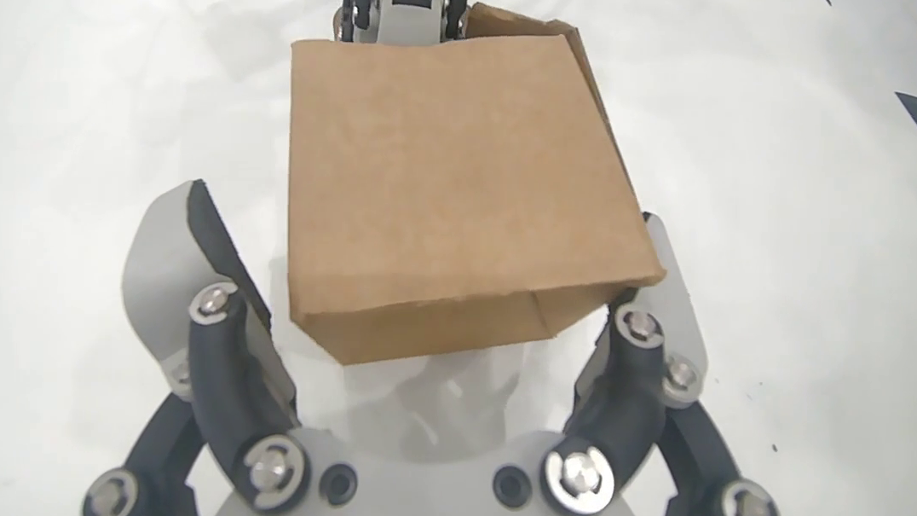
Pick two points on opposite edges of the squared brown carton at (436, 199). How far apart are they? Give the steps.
Physical size ≈ 7.9 cm
Edges: (289, 203), (634, 195)
Size in pixels = √((634 − 289)² + (203 − 195)²) = 345 px
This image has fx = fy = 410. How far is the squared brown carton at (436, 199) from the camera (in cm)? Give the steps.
Depth = focal length × physical size ÷ size in pixels = 410 × 7.9 ÷ 345 = 9.4 cm
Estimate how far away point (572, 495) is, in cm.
5.4
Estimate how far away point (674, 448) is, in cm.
7.7
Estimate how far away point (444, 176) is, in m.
0.091
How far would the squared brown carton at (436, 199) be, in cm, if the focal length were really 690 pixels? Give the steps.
Depth = focal length × physical size ÷ size in pixels = 690 × 7.9 ÷ 345 = 15.8 cm
